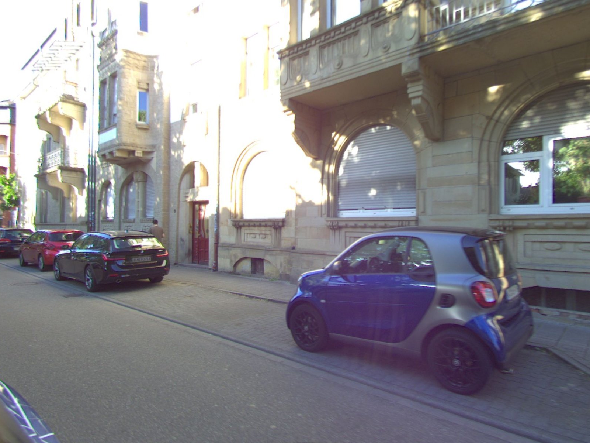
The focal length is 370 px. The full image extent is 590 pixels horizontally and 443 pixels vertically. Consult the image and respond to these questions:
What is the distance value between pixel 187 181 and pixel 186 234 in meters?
1.96

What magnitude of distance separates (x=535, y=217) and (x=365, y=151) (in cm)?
370

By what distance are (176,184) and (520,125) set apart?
454 inches

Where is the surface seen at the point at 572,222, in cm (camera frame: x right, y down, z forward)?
(421, 1, 543)

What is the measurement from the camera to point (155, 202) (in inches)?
578

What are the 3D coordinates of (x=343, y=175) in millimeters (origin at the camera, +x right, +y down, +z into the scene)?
(1158, -1046, 8674)

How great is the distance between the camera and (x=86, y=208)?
19.9 meters

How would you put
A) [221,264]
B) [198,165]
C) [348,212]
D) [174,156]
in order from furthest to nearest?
[174,156] > [198,165] > [221,264] > [348,212]

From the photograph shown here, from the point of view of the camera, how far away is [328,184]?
8774 millimetres

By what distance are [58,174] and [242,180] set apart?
15.3m

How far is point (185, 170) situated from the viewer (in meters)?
13.9

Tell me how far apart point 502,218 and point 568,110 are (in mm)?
1944

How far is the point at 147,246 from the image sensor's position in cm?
935

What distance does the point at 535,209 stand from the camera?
606cm

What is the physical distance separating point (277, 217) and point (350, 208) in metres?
2.78

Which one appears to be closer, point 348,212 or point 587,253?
point 587,253

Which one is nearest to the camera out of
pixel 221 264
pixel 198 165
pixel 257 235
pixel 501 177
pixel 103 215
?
pixel 501 177

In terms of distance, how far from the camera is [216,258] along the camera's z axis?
39.9 ft

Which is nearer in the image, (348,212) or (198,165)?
(348,212)

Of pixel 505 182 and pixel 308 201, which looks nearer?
pixel 505 182

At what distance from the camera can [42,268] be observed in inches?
522

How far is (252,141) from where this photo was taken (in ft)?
36.8

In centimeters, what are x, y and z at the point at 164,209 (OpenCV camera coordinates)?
(-502, -44, 1438)
